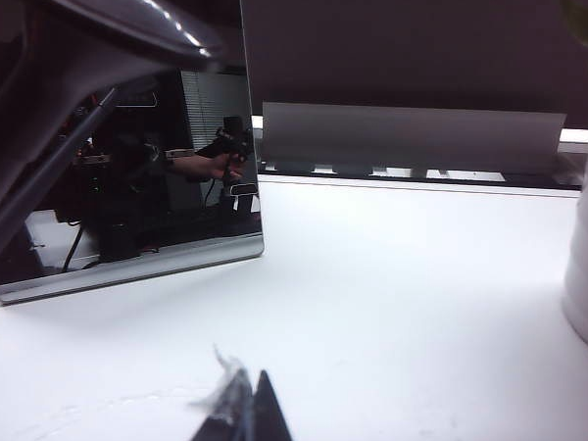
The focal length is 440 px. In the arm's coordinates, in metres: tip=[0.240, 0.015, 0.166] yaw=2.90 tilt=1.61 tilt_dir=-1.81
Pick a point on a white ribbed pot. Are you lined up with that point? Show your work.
White ribbed pot: pixel (582, 272)
Where the gripper would land, going straight down: below the picture
Error right in the picture ~ 0.192 m
Error up in the picture ~ 0.173 m
Picture right, in the arm's axes = (cos(yaw), sin(yaw)) = (cos(2.90), sin(2.90)) = (-0.971, 0.239)
Picture up, in the arm's axes = (-sin(yaw), cos(yaw)) = (-0.239, -0.971)
Move = error right * picture right + error up * picture up = 0.192 * (-0.971, 0.239) + 0.173 * (-0.239, -0.971) = (-0.228, -0.122) m
New position = tip + move = (0.240, 0.015) + (-0.228, -0.122) = (0.012, -0.107) m
Distance to move = sqrt((-0.228)**2 + (-0.122)**2) = 0.259 m
Lined up (within 0.02 m)? 0.259 >= 0.02, so no
